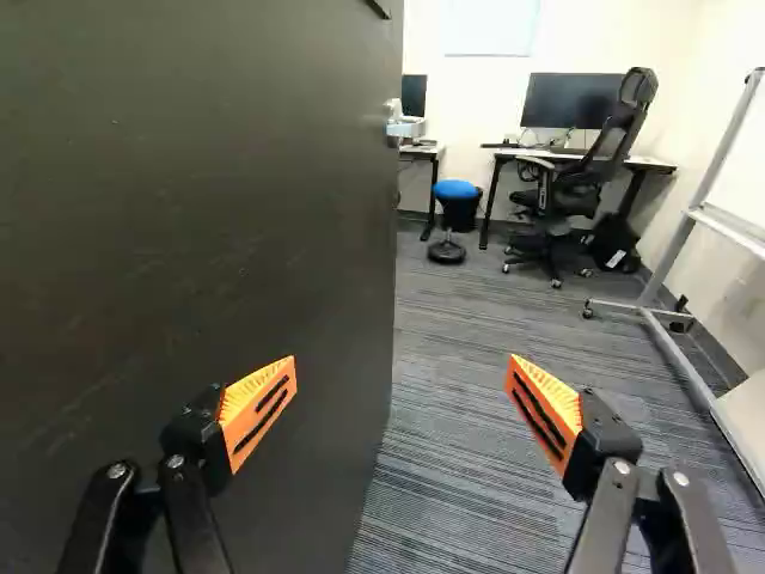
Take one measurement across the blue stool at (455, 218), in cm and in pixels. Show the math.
True span ≈ 60.7 cm
Endpoints: (452, 263), (458, 179)
Span in the image = √((458 - 452)² + (263 - 179)²) = 84 px
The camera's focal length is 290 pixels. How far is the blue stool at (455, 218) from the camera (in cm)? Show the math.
Depth = focal length · true span / span in the image = 290 · 60.7 / 84 = 209.6 cm
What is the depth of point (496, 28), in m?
2.17
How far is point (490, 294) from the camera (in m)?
1.92
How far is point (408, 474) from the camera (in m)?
0.96
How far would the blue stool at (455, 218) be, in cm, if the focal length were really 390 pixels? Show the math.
Depth = focal length · true span / span in the image = 390 · 60.7 / 84 = 281.8 cm
